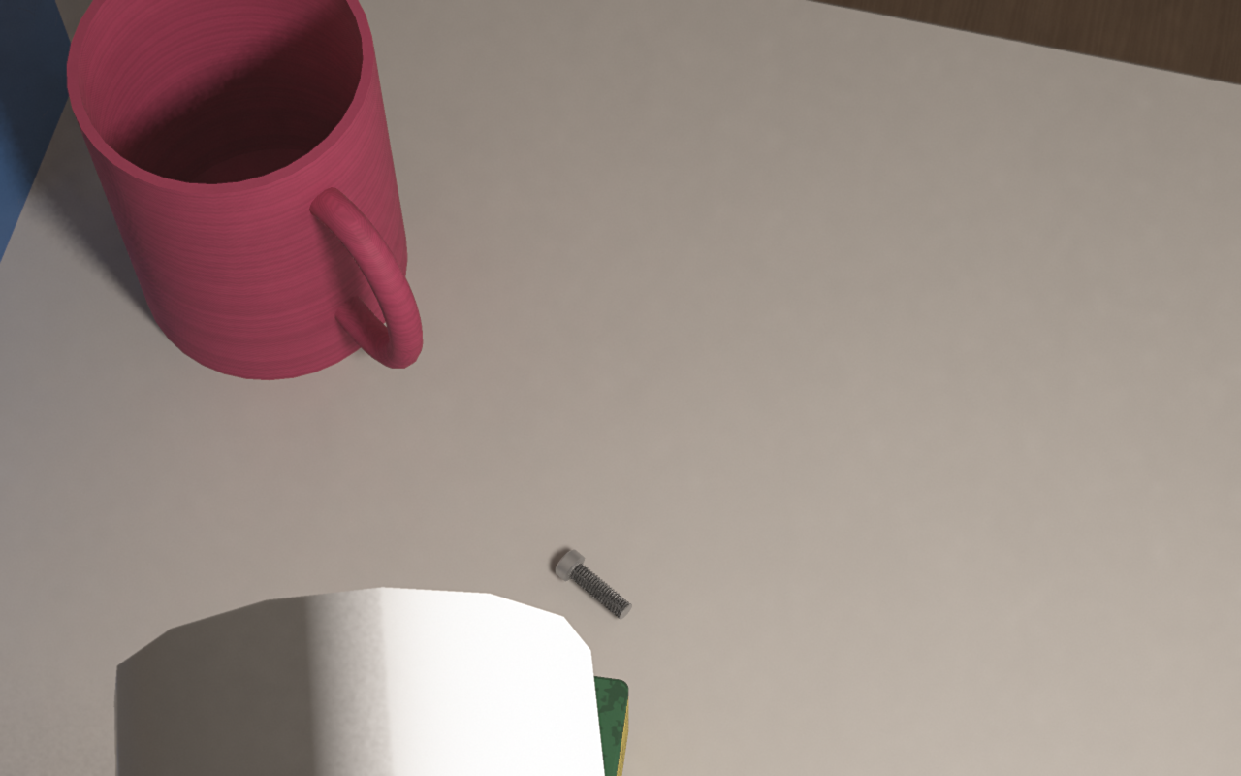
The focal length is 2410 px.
Depth estimate for the mug seen at column 238, row 120, please.
0.763 m

Estimate the true distance between point column 824, row 407 and the bolt seen at column 591, row 583.
0.094 m

Estimate depth: point column 378, row 329.
0.722 m

Let me know the depth of the bolt seen at column 591, row 583.
0.713 m

If I'm looking through this camera, how far away is point column 75, row 24?
0.808 m

